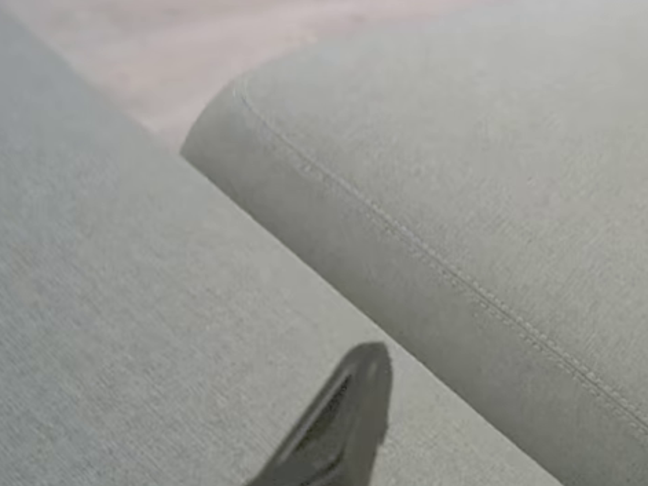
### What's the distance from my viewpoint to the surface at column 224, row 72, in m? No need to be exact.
1.20 meters or so.

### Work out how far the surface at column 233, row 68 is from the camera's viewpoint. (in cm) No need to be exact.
121 centimeters from the camera.

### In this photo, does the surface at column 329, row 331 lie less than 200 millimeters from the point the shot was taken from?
No.

